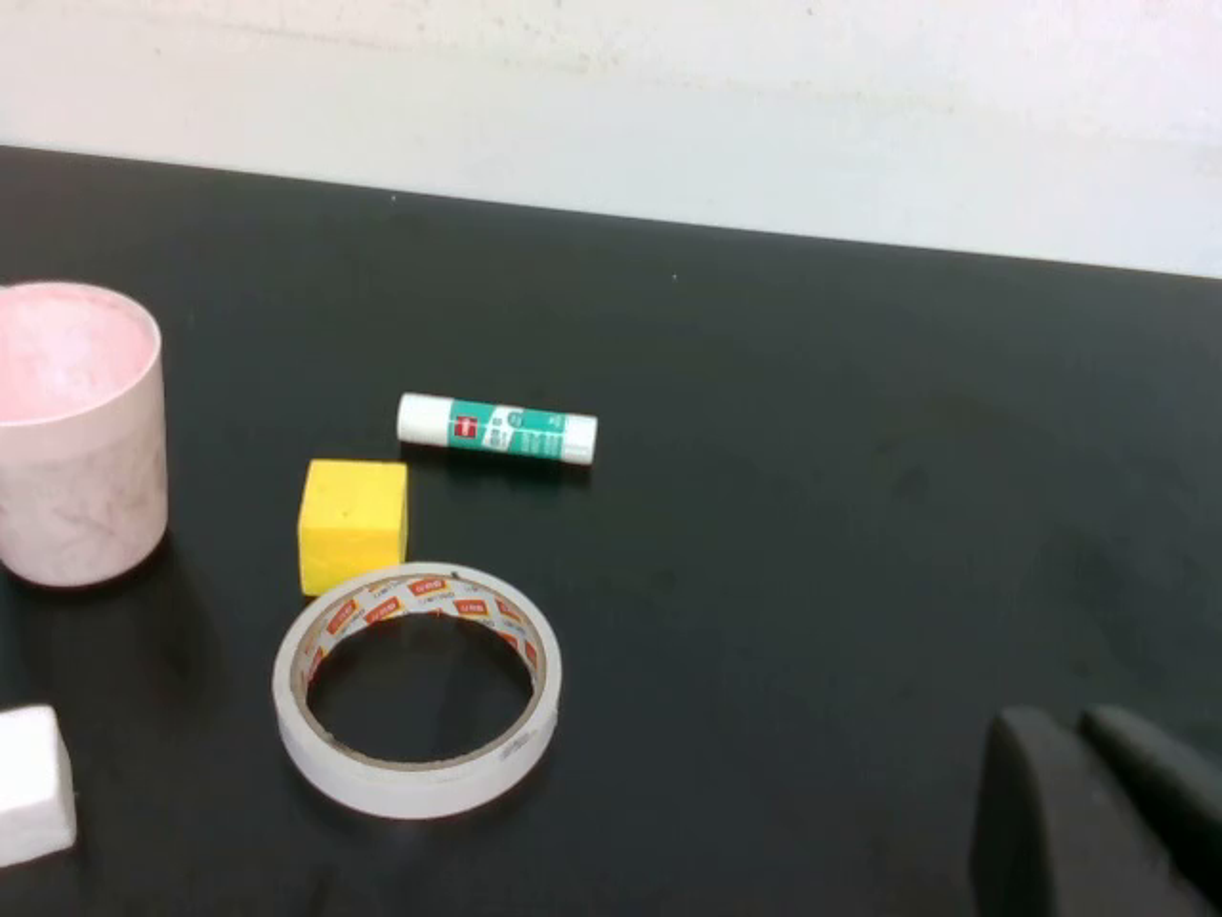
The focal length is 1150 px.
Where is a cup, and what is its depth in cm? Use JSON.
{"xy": [111, 438], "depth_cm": 39.7}
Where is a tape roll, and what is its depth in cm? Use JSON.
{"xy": [371, 784], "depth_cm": 36.7}
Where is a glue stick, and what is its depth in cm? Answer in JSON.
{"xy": [430, 421], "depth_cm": 51.0}
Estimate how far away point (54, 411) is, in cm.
43.7
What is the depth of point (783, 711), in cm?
42.5
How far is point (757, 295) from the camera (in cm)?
64.6
